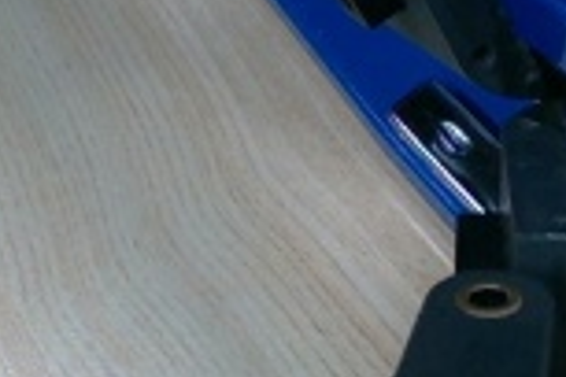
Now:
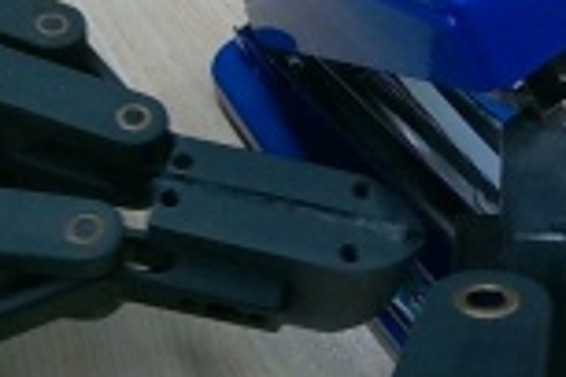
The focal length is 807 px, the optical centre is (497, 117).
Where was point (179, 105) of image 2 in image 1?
out of view
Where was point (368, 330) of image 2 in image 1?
[393, 156]
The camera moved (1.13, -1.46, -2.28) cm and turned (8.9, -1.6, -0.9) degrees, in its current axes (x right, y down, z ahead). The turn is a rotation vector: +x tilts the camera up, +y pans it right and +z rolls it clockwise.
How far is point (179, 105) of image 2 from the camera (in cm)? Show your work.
Same point in image 1: out of view, so can't triangulate
Depth ≈ 20.6 cm
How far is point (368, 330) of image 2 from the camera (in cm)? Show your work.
Same point in image 1: (393, 156)
Lens distortion: small
With the camera's turn undone = (393, 156) rotated by (-8.9, 1.6, 0.9) degrees = (412, 282)
Parallax in y = 282 - 330 = -48 px
Pixels from centre = 282 - 117 = 165 px
Depth = (focal length × move down - pixels from centre × move ahead) / parallax = (807 × (-1.46) - 165 × (-2.28)) / (-48) = (-1178.22 - (-376.2)) / (-48) = -802.02 / (-48) = 16.7 cm
